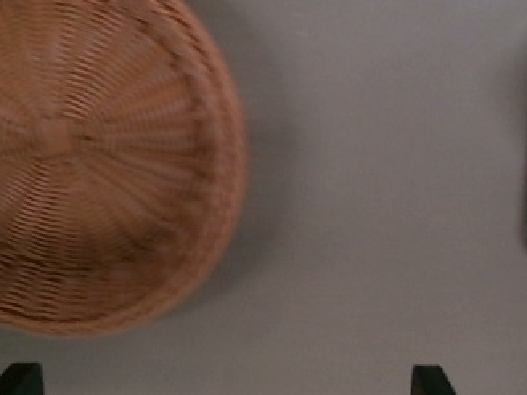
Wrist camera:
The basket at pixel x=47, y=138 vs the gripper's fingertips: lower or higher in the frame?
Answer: higher
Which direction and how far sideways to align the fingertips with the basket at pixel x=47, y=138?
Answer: 6.6 inches to the left
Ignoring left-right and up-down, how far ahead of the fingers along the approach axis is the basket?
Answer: approx. 13.1 inches
